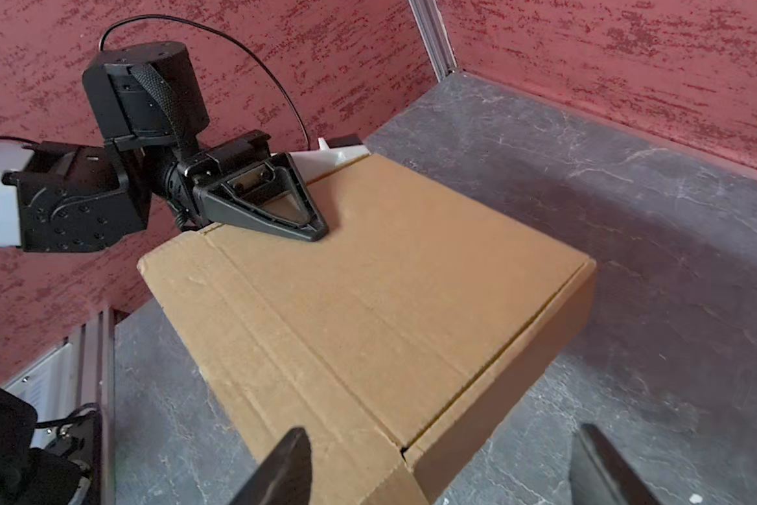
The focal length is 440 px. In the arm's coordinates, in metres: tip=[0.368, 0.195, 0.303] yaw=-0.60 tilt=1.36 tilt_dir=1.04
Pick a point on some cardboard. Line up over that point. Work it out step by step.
Cardboard: pixel (383, 335)
Spot straight below the gripper: below the image
Offset right in the image ~ -0.046 m
Offset up in the image ~ 0.083 m
Image right, in the arm's axes = (cos(yaw), sin(yaw)) = (cos(-0.60), sin(-0.60)) = (0.825, -0.565)
Image up, in the arm's axes = (-sin(yaw), cos(yaw)) = (0.565, 0.825)
Move = offset right * image right + offset up * image up = -0.046 * (0.825, -0.565) + 0.083 * (0.565, 0.825) = (0.009, 0.094) m
Target = tip + move = (0.368, 0.195) + (0.009, 0.094) = (0.377, 0.289) m
Distance to move = sqrt(0.009**2 + 0.094**2) = 0.094 m
Lined up already (within 0.02 m)? 0.094 >= 0.02, so no
